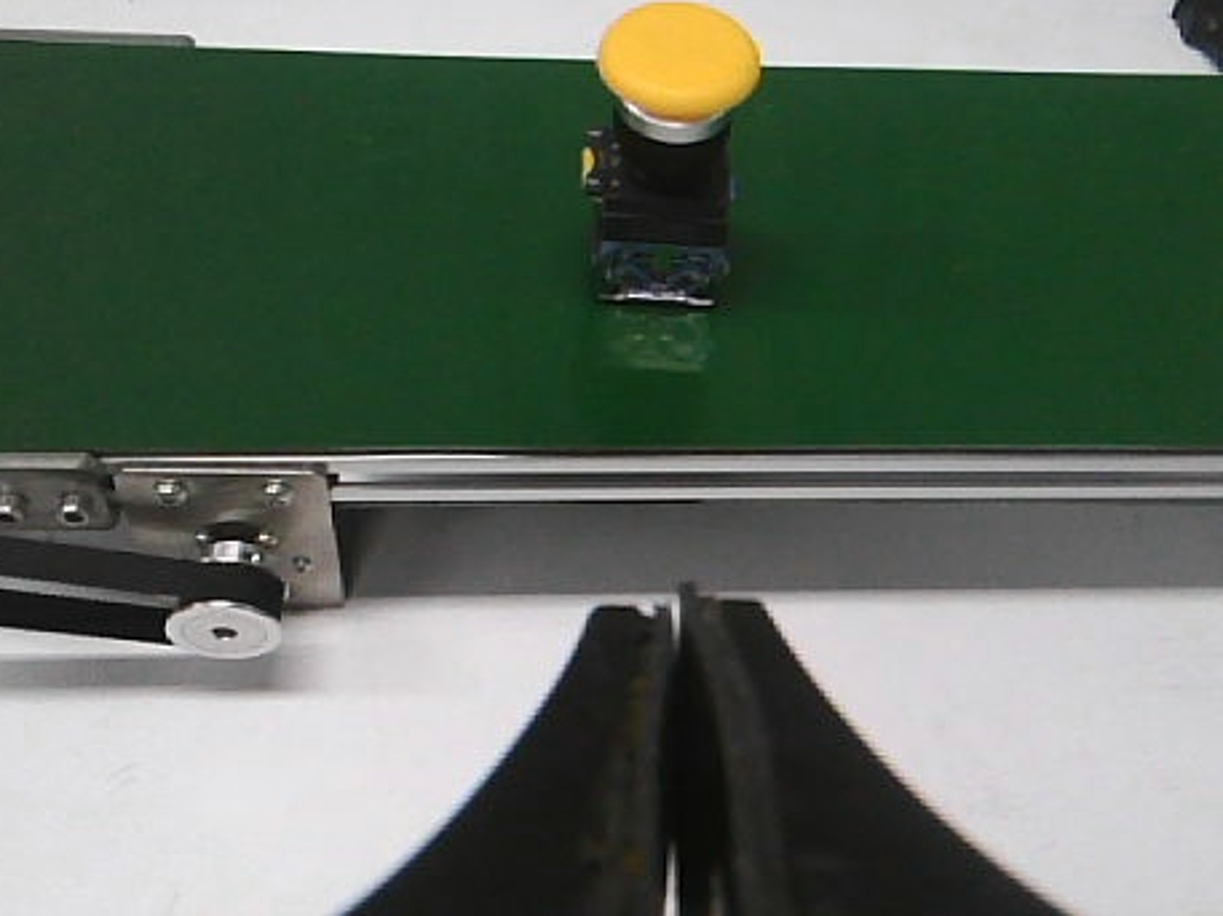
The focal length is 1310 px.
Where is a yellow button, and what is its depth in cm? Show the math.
Position in the image: (681, 60)
Edges: (598, 61), (758, 61)
Span in the image = 758 - 598 = 160 px
Physical span ≈ 3.7 cm
Depth = focal length * physical span / span in the image = 1310 * 3.7 / 160 = 30.3 cm
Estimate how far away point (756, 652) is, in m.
0.108
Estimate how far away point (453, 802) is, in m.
0.336
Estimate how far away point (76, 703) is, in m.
0.343
